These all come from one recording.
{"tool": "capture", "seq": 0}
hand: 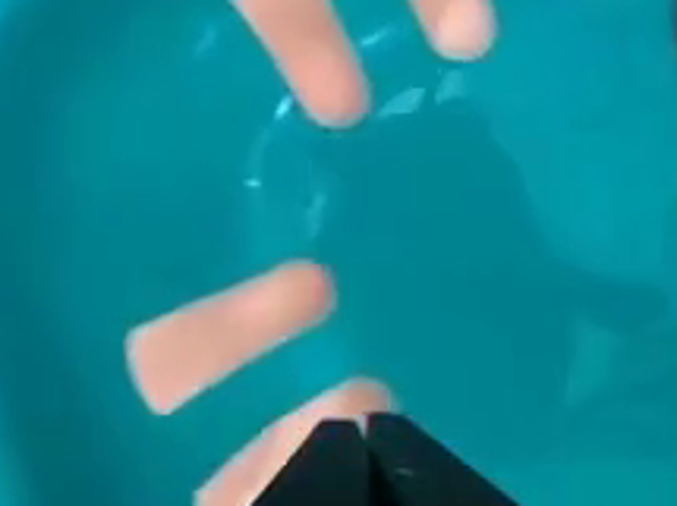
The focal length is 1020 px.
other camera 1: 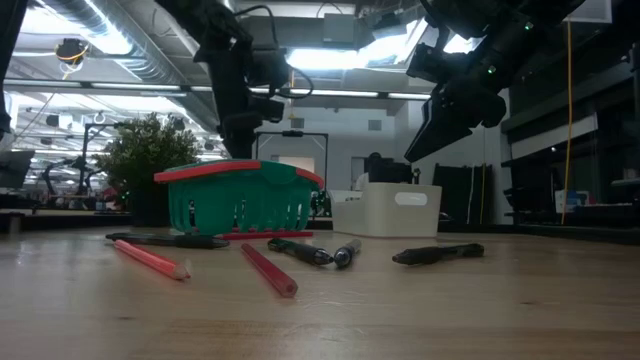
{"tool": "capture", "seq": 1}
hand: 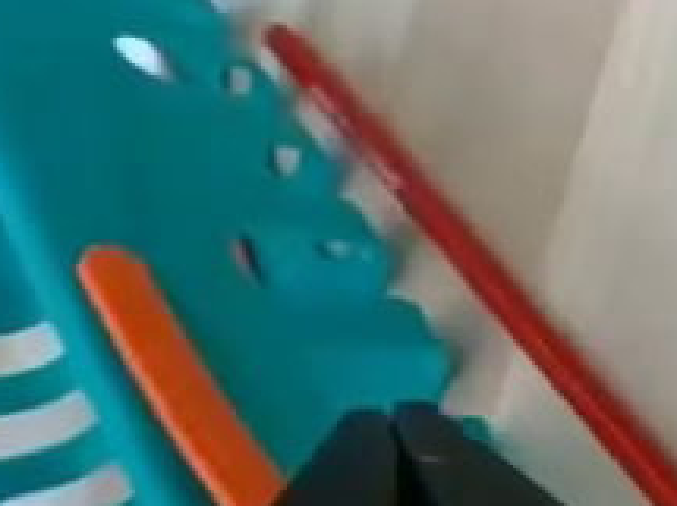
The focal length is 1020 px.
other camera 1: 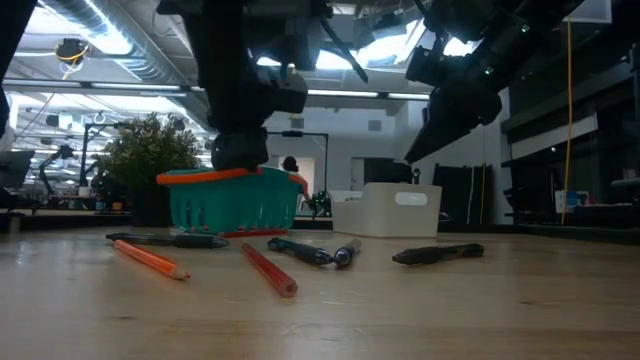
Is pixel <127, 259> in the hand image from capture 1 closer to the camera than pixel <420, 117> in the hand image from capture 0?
Yep.
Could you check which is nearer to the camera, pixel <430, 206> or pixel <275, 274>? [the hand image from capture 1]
Pixel <275, 274>.
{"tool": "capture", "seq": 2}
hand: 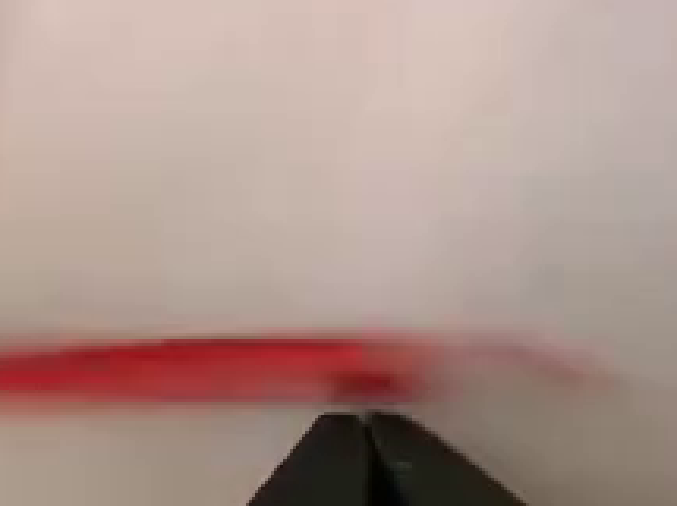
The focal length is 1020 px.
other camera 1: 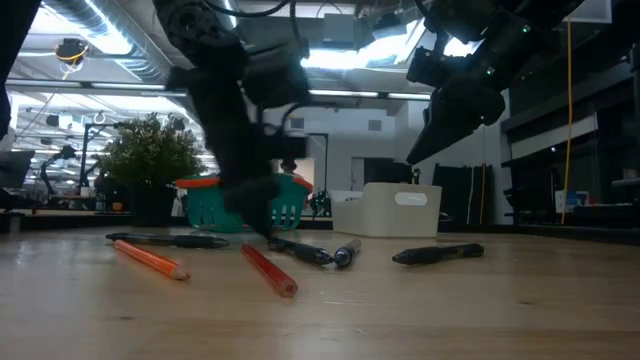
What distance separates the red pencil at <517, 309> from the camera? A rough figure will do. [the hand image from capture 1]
20 centimetres.
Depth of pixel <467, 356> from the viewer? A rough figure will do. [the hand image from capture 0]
20 centimetres.
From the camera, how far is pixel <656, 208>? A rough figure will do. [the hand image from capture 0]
19 centimetres.
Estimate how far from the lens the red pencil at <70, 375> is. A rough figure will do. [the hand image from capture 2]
12 centimetres.
